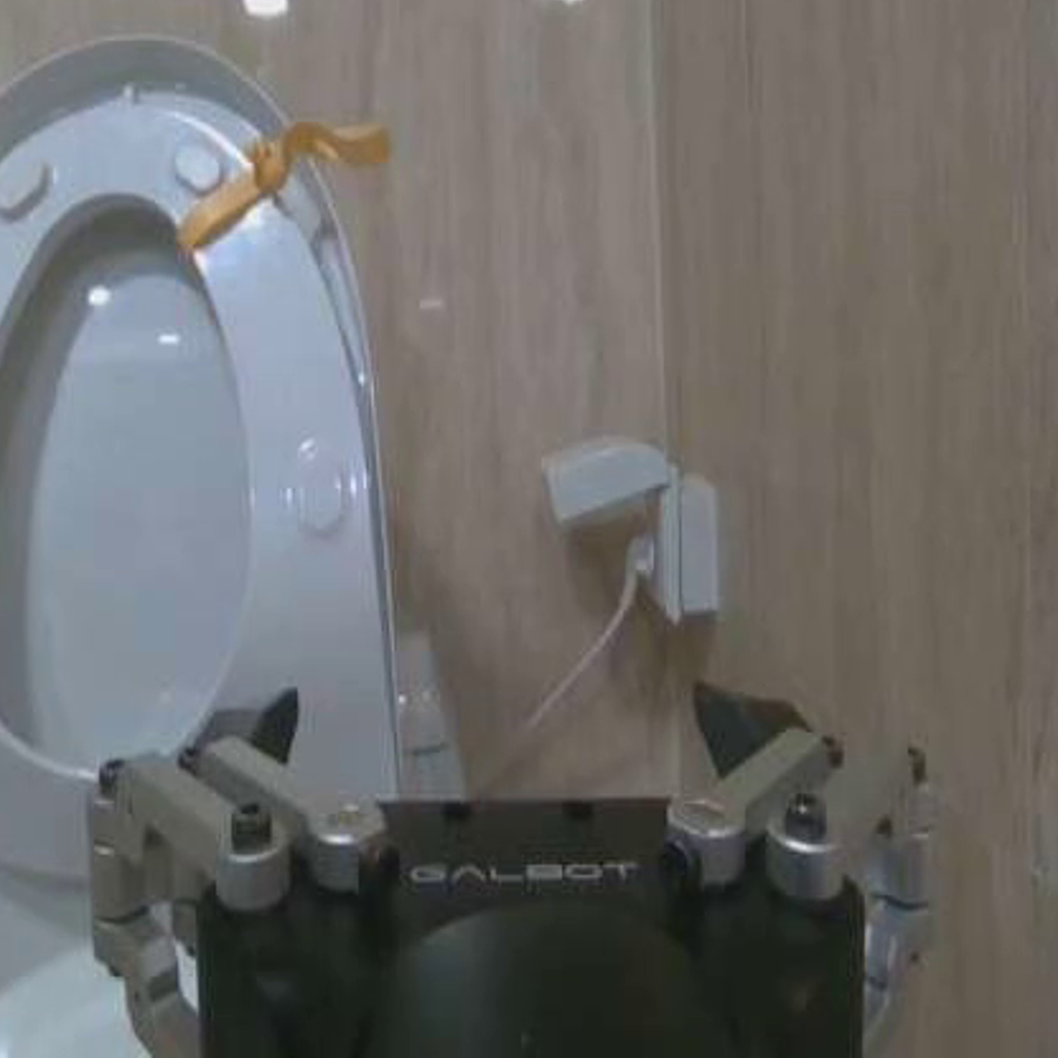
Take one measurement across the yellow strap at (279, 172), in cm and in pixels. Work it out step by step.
Actual size ≈ 14.3 cm
Endpoints: (187, 219), (376, 124)
Size in the image = √((376 - 187)² + (219 - 124)²) = 212 px
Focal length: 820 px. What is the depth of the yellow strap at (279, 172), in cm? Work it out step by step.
Depth = focal length · actual size / size in the image = 820 · 14.3 / 212 = 55.3 cm
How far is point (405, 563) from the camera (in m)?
0.836
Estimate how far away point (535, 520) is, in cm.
83.3
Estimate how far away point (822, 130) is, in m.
0.546
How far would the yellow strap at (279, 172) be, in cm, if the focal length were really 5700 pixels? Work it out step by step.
Depth = focal length · actual size / size in the image = 5700 · 14.3 / 212 = 384.5 cm
